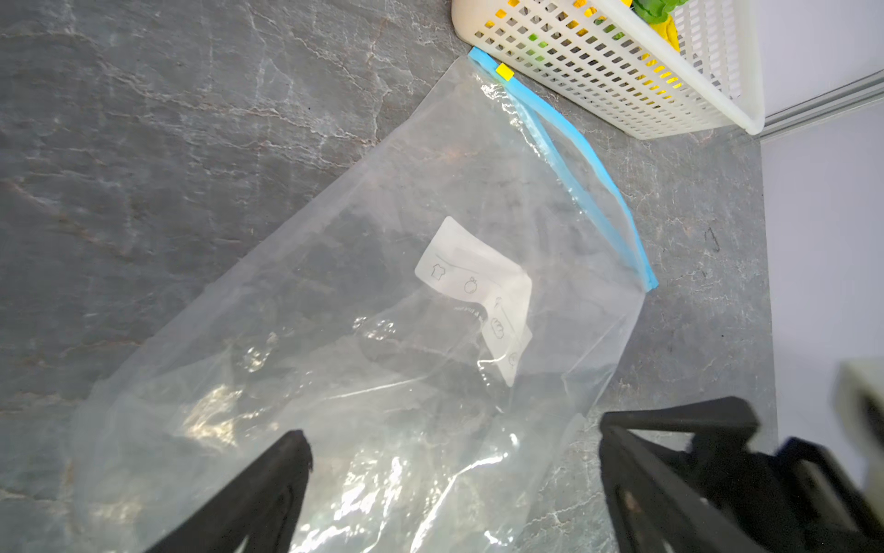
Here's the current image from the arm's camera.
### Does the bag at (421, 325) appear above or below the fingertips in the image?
above

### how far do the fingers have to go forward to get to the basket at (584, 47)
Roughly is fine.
roughly 0.23 m

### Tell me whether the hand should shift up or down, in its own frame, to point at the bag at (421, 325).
down

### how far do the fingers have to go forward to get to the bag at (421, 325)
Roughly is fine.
roughly 0.12 m

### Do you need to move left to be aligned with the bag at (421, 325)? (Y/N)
Y

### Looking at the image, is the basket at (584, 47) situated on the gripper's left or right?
right

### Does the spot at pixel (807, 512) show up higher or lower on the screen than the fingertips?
lower

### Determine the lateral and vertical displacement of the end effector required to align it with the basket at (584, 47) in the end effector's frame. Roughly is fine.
right: 0.11 m; up: 0.13 m

